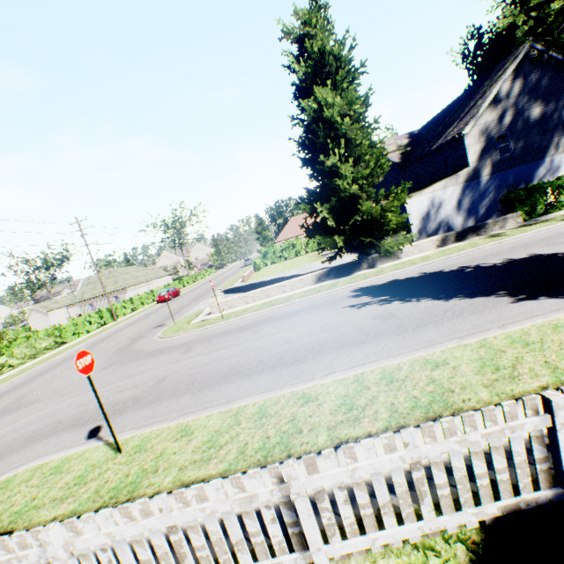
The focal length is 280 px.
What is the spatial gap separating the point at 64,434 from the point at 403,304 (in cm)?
1097

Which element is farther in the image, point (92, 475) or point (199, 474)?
point (92, 475)

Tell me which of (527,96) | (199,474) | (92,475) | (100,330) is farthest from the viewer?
(100,330)

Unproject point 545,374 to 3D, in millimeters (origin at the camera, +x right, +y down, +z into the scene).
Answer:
(4226, 1475, 4516)

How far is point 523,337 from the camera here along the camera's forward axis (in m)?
5.69

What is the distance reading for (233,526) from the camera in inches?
112

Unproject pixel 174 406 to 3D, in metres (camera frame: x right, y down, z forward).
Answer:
(-2.87, 3.32, 7.50)

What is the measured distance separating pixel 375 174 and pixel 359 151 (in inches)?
65.3

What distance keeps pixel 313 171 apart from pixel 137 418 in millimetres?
17175

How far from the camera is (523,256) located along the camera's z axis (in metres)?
11.1

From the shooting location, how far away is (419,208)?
2073 cm

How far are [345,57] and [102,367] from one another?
2088 cm

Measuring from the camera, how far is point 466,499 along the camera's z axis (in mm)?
2781

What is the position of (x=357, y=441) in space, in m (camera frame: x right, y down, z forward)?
(1.15, 2.45, 4.31)

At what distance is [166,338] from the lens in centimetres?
1568

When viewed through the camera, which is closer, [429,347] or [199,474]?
[199,474]

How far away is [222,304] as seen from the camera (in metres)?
18.2

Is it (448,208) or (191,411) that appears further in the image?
(448,208)

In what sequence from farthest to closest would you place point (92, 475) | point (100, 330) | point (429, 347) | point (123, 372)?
point (100, 330)
point (123, 372)
point (429, 347)
point (92, 475)

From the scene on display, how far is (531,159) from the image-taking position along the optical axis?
2022cm

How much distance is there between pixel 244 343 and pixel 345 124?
42.6ft

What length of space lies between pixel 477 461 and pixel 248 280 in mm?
31681

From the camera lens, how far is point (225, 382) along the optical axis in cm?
804
